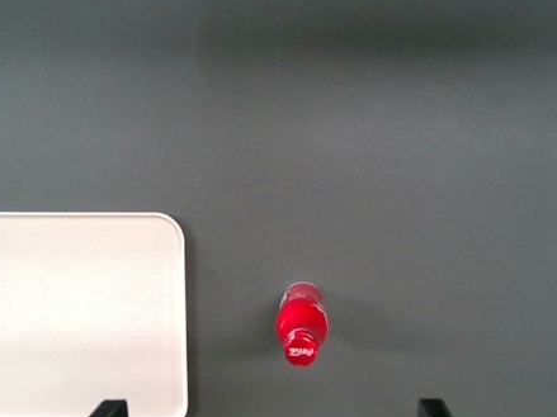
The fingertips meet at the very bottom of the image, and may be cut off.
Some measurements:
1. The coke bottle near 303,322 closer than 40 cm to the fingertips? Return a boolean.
True
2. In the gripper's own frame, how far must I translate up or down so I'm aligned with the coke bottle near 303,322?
Down 5.8 cm
